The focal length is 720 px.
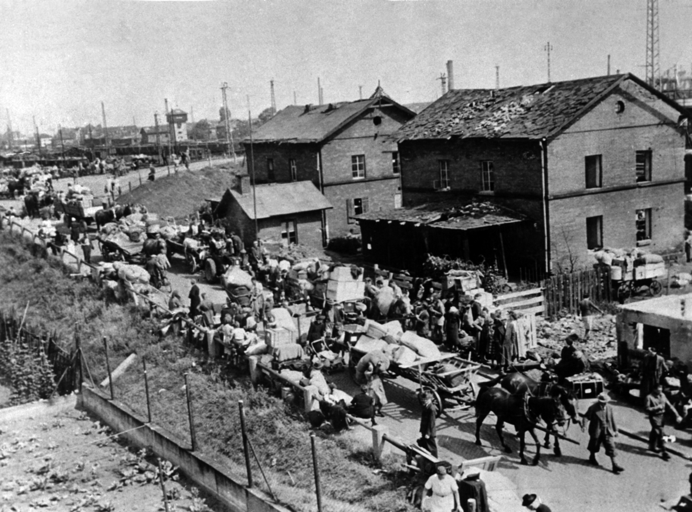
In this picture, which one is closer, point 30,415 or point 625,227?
point 30,415

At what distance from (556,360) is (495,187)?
12681 millimetres

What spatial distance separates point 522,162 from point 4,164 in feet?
199

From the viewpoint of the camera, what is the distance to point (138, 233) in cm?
3228

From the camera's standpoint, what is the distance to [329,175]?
135ft

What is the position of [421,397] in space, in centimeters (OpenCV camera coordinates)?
(149, 280, 1434)

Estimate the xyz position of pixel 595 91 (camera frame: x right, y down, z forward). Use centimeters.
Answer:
(979, -645, 2845)

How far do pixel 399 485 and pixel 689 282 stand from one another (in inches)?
740

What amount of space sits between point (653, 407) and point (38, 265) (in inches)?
1092

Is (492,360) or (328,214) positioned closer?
(492,360)

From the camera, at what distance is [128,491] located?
672 inches

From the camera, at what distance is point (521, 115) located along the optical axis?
30.3 meters

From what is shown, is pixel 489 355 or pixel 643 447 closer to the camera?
pixel 643 447

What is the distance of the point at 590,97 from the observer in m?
28.2

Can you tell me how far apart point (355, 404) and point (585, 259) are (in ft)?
55.9

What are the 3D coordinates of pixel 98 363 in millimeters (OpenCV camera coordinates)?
(-8305, 3617, 24297)

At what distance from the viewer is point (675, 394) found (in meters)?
15.1

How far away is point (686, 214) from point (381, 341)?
2494 centimetres

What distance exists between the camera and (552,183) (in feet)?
92.7

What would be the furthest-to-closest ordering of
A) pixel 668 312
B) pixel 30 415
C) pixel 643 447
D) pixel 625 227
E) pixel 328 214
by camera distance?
pixel 328 214 > pixel 625 227 > pixel 30 415 > pixel 668 312 > pixel 643 447

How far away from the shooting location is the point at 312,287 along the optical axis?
82.3ft

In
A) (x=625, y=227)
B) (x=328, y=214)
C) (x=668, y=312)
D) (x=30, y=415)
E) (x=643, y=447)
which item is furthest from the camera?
(x=328, y=214)

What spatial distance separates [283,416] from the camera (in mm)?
16812
